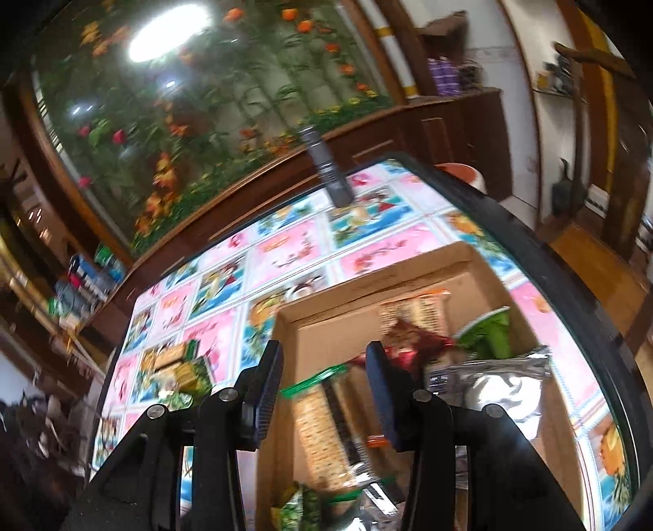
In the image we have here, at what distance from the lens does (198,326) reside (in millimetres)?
376

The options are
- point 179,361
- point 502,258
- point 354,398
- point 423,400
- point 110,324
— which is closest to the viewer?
point 423,400

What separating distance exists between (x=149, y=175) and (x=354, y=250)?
1288 millimetres

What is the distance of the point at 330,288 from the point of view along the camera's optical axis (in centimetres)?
23.9

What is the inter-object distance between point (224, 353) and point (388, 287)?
0.22m

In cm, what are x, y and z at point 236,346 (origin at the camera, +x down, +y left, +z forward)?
(8.3, 11.1, 30.3)

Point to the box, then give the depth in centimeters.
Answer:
[310,327], 26.7 centimeters

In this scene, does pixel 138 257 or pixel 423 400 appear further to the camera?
pixel 138 257

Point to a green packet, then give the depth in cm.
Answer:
(490, 331), 14.5 cm

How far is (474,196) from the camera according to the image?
0.951 feet

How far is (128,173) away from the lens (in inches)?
38.07

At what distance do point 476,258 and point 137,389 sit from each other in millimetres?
552

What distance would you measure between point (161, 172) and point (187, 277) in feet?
2.97

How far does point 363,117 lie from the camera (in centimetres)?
104.6

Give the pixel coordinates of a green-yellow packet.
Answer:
(298, 511)

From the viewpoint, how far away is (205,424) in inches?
2.46

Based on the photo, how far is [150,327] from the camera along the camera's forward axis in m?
0.47

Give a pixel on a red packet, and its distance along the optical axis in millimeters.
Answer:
(412, 339), 153 millimeters

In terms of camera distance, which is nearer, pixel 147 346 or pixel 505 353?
pixel 505 353

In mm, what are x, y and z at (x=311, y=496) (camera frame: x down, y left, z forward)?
(131, 7, 111)

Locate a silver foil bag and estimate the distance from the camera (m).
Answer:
[494, 380], 0.115 m

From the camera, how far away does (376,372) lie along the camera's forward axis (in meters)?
0.10

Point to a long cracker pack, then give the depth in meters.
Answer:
(323,413), 0.172 meters
